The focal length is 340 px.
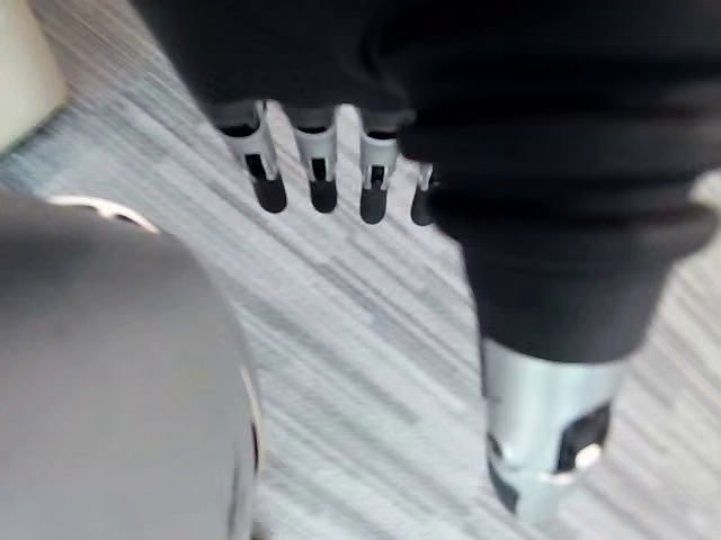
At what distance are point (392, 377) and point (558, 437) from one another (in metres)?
0.603

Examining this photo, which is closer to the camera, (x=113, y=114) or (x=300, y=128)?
(x=300, y=128)

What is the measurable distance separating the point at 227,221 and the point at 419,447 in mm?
554

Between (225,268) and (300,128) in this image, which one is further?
(225,268)

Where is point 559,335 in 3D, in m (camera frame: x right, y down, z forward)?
(0.036, 0.010, 0.064)

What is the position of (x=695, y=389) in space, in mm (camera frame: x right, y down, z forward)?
(852, 283, 880)

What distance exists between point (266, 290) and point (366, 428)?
1.022 ft

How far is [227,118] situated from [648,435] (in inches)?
42.55

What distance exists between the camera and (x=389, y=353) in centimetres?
66.4

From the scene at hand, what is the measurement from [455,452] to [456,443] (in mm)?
17

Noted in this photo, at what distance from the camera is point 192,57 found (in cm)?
7.2

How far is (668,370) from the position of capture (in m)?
0.863

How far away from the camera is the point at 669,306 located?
90.9cm

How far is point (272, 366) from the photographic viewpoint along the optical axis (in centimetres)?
59.5

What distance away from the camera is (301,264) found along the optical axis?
647mm

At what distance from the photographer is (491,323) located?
2.83 inches

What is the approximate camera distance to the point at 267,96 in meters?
0.071

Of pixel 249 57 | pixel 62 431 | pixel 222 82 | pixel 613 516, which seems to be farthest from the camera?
pixel 613 516

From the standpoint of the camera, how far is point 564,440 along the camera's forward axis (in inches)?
2.91

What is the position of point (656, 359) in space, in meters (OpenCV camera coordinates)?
(0.724, 0.198, 0.857)

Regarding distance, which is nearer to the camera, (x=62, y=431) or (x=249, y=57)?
(x=249, y=57)

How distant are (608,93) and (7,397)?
0.612 ft

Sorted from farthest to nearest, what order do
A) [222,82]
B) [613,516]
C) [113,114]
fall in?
[613,516] → [113,114] → [222,82]
